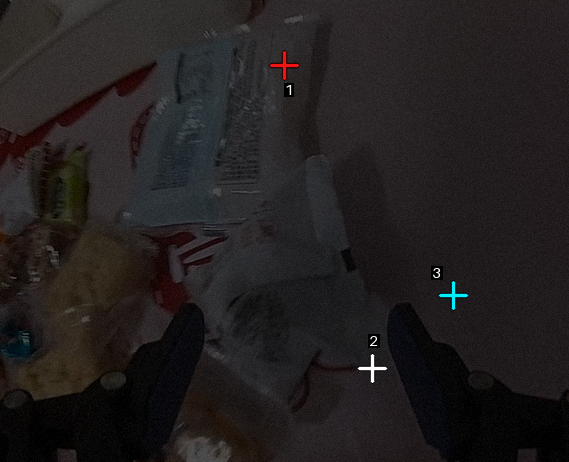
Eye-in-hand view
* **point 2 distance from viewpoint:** 0.18m
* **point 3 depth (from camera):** 0.17m
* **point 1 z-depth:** 0.20m
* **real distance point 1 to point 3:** 0.16m
